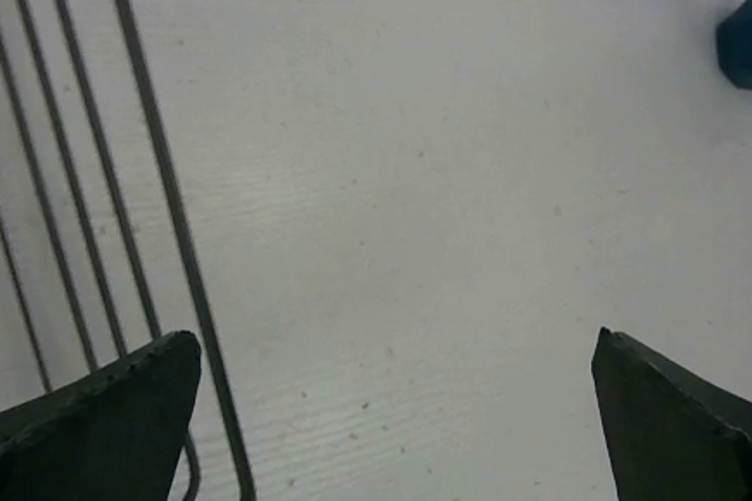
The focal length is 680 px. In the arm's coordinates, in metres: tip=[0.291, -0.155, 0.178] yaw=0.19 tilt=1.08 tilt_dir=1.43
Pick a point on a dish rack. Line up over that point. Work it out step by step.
Dish rack: at (76, 185)
Where the gripper would land: (199, 373)
Gap right in the image ~ -0.054 m
Gap up in the image ~ 0.075 m
Image right, in the arm's axes = (cos(yaw), sin(yaw)) = (cos(0.19), sin(0.19)) = (0.982, 0.189)
Image up, in the arm's axes = (-sin(yaw), cos(yaw)) = (-0.189, 0.982)
Move = gap right * image right + gap up * image up = -0.054 * (0.982, 0.189) + 0.075 * (-0.189, 0.982) = (-0.067, 0.063) m
Target = tip + move = (0.291, -0.155) + (-0.067, 0.063) = (0.224, -0.092) m
Length of the move = sqrt((-0.067)**2 + 0.063**2) = 0.092 m
Lined up already (within 0.02 m)? 0.092 >= 0.02, so no
